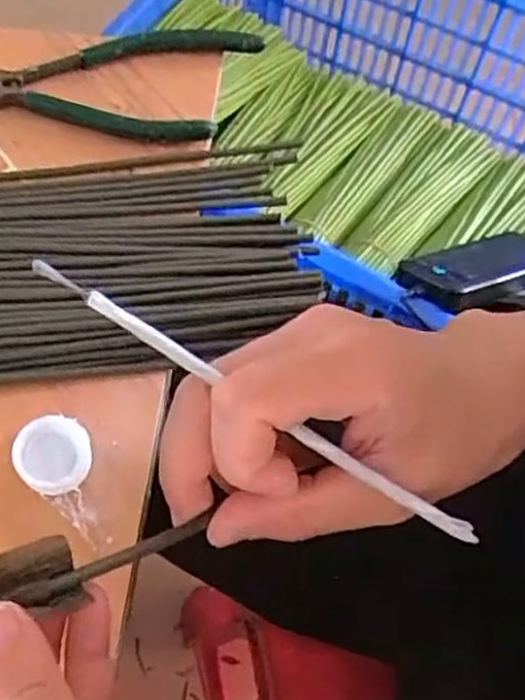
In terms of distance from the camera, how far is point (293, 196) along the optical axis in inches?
31.64

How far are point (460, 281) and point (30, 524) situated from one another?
483 mm

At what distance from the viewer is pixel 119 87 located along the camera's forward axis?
41.8 cm

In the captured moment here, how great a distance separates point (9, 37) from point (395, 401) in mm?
348

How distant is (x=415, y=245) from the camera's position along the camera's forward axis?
2.574 feet

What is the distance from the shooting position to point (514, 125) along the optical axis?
1017 millimetres

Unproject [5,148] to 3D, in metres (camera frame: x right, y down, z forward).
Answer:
(-0.140, -0.109, 0.395)

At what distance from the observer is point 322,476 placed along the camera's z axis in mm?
229

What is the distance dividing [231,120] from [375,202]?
7.16 inches

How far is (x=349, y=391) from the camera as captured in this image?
0.684 ft

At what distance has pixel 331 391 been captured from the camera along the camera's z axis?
207 mm

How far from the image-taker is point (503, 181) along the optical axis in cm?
82.3

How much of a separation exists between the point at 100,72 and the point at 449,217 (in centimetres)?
47.2

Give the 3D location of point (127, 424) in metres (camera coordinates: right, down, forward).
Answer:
(-0.062, 0.034, 0.330)

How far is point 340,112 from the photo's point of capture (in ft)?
2.836

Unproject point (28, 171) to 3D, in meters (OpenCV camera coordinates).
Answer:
(-0.124, -0.093, 0.384)
